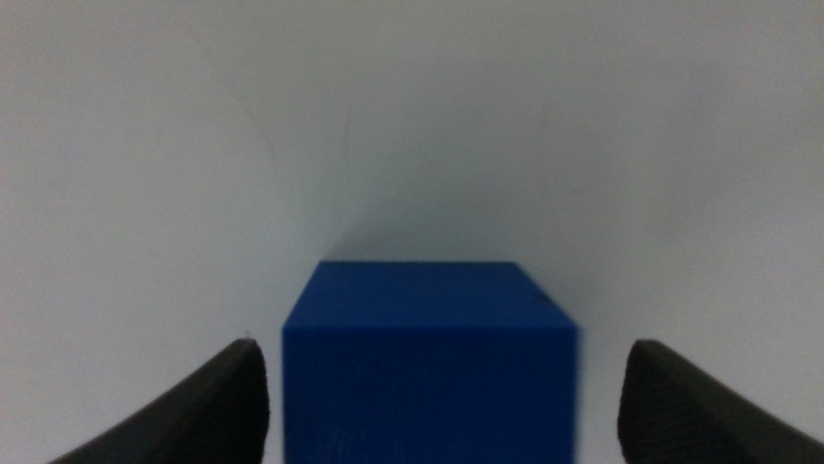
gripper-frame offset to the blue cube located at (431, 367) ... left: 0.003 m, then up: 0.017 m, then back: 0.019 m
